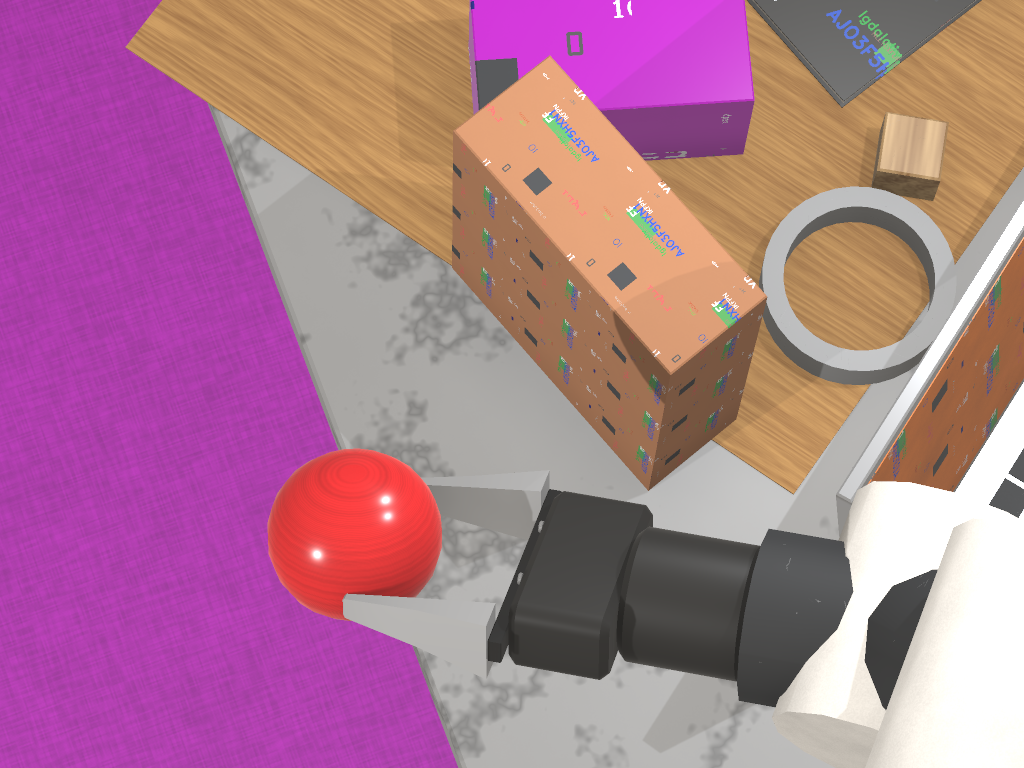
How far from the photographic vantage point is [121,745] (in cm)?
255.8

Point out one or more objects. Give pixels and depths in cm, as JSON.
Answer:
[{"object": "box", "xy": [629, 65], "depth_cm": 193.1}]

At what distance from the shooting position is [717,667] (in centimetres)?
159.8

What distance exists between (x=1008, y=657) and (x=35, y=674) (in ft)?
4.091

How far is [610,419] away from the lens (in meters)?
1.913

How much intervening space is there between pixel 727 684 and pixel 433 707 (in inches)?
26.34

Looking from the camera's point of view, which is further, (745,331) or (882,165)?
(882,165)

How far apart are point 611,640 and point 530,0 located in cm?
45.4

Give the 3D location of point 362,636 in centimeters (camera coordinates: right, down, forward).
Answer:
(-9.8, 16.6, 258.2)

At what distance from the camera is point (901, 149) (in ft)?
6.460

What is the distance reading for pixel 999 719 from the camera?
1.421m

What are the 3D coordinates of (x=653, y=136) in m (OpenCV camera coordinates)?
(0.071, -0.124, 1.965)

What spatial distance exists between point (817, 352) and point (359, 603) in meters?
0.412

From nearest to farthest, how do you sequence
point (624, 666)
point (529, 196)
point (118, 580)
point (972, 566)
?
point (972, 566)
point (529, 196)
point (624, 666)
point (118, 580)

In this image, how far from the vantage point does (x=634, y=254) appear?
1.775 metres

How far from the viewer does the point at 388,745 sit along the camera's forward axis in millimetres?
2561

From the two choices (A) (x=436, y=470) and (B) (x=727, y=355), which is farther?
(A) (x=436, y=470)

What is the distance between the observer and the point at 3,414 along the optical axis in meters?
2.622
